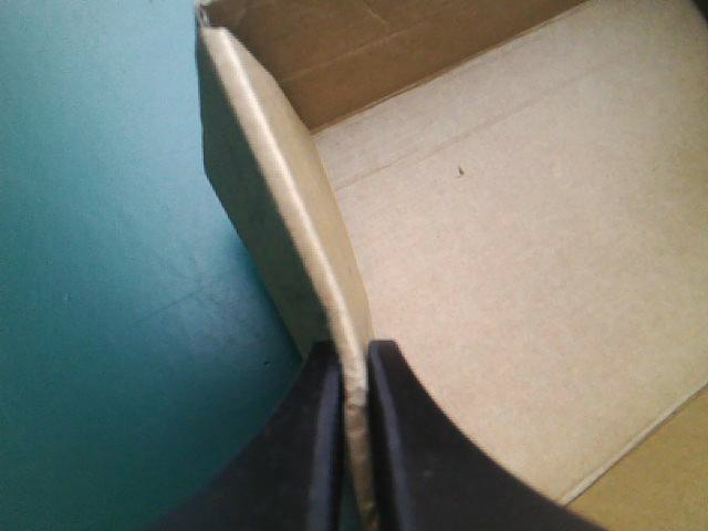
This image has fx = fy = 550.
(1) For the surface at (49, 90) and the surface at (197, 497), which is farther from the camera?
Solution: surface at (49, 90)
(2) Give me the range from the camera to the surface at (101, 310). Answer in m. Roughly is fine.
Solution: 0.25
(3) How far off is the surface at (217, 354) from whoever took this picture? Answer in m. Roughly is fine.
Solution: 0.25
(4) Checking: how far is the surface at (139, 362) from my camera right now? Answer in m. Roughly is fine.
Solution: 0.24
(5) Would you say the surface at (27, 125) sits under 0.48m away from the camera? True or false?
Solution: True
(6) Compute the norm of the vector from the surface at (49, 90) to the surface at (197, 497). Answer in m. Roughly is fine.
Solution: 0.26
